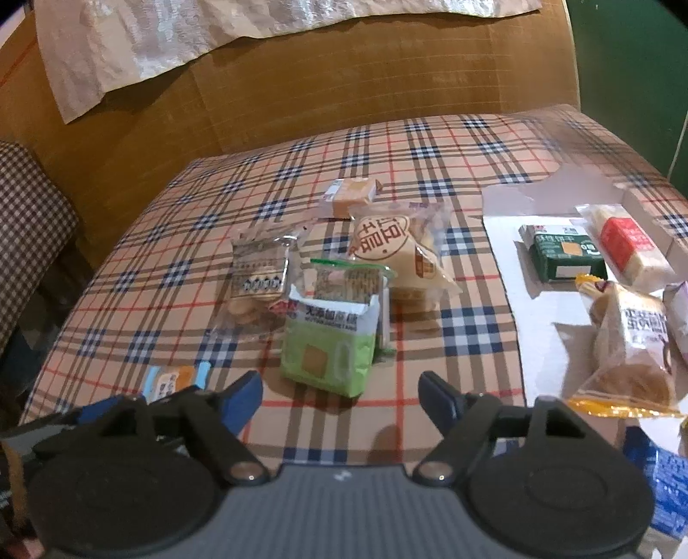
From this vantage point, how far off is the plaid cloth at (494,142)? Answer in a sentence. Answer: The plaid cloth at (494,142) is at a depth of 382 millimeters.
From where the camera stands, is pixel (516,344) or the white tray at (508,232) closer? Answer in a sentence. Answer: Between pixel (516,344) and the white tray at (508,232), the one that comes first in depth is pixel (516,344).
Next: pixel (483,262) or the dark green box at (563,254), which is closer to the camera? Answer in a sentence. Answer: Of pixel (483,262) and the dark green box at (563,254), the shallower in depth is the dark green box at (563,254).
Is pixel (464,322) more in the foreground than pixel (484,141)? Reply YES or NO. Answer: YES
